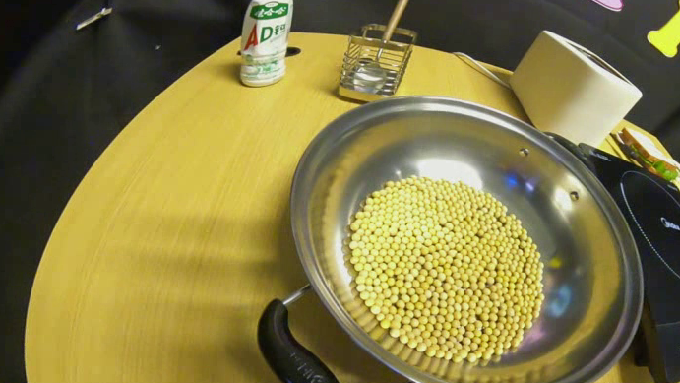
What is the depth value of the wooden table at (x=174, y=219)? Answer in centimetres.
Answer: 25.4
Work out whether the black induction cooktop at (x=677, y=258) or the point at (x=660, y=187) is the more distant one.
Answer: point at (x=660, y=187)
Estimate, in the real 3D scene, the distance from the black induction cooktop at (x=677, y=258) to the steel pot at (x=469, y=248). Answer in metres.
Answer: 0.276
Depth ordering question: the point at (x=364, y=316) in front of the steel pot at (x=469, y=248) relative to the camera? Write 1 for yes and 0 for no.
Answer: 1
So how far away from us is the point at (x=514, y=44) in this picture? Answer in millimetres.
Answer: 645
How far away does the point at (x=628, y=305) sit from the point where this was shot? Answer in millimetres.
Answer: 145
